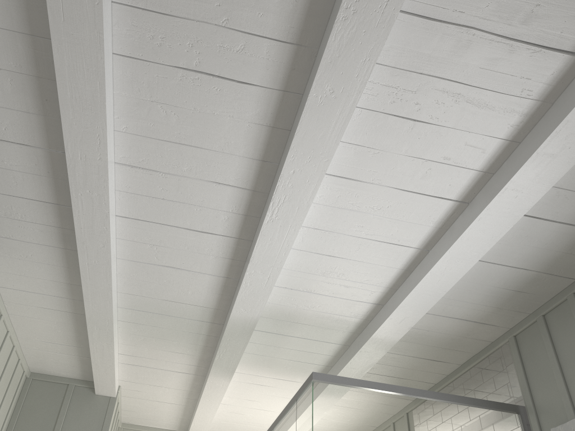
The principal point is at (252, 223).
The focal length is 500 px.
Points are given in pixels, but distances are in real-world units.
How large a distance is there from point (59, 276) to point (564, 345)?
2.76 m

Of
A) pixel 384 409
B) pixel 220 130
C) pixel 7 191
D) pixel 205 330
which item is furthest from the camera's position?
pixel 205 330

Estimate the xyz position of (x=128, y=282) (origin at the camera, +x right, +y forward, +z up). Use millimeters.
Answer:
(-723, 2883, -341)

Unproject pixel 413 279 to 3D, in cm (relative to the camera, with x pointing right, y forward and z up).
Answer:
(83, 255, -29)

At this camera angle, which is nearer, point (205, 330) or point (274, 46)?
point (274, 46)

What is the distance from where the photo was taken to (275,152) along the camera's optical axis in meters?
2.01

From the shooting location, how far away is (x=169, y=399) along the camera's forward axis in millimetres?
4369

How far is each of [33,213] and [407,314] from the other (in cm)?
203

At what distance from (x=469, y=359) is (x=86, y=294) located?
8.16 ft

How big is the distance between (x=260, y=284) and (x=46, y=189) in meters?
1.15

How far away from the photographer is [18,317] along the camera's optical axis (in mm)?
3358

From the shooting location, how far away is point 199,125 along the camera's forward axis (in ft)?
6.36

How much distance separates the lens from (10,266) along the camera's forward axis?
113 inches

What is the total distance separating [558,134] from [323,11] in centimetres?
92

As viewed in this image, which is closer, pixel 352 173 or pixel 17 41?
pixel 17 41

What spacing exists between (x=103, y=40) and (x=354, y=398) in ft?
6.81

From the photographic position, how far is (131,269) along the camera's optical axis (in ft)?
9.12

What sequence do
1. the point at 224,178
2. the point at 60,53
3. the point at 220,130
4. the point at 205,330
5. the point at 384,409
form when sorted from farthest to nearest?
1. the point at 205,330
2. the point at 384,409
3. the point at 224,178
4. the point at 220,130
5. the point at 60,53

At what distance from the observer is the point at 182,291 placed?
2.92 metres

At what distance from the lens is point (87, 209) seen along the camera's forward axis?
2244 millimetres

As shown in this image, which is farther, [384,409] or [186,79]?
[384,409]

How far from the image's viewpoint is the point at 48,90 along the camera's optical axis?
6.12 feet

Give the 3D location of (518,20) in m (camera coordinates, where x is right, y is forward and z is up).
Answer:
(0.82, 1.52, 0.62)
